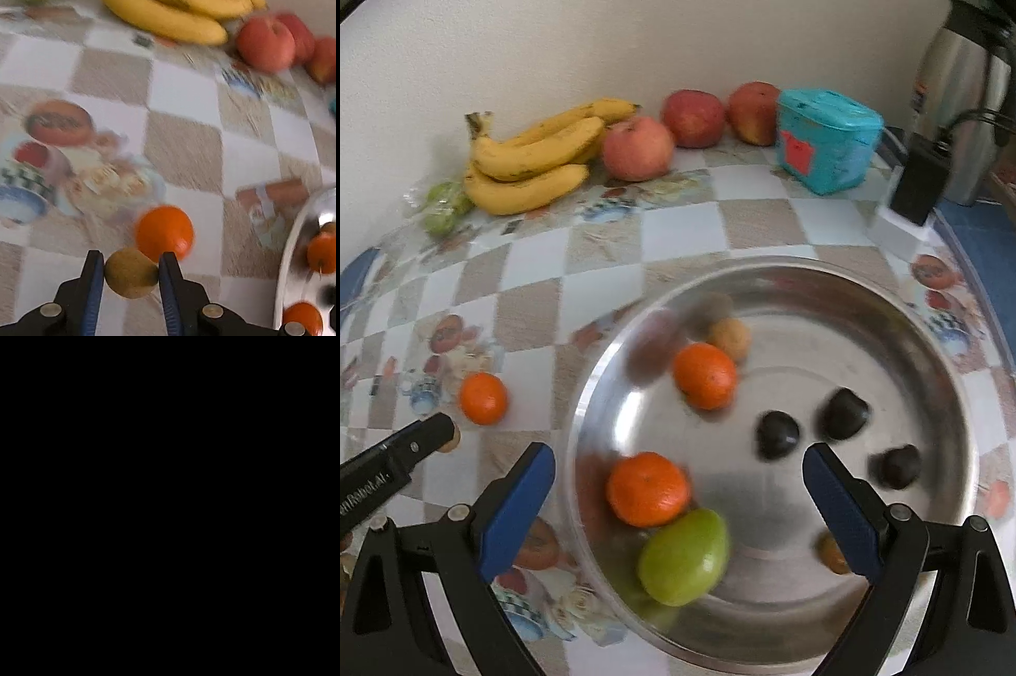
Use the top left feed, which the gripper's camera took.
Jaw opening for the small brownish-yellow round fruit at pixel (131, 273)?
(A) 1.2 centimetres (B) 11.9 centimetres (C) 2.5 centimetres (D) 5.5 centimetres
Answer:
(C) 2.5 centimetres
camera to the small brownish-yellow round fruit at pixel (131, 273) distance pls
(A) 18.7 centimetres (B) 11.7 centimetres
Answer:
(B) 11.7 centimetres
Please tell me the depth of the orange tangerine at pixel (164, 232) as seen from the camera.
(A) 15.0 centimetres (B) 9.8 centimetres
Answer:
(A) 15.0 centimetres
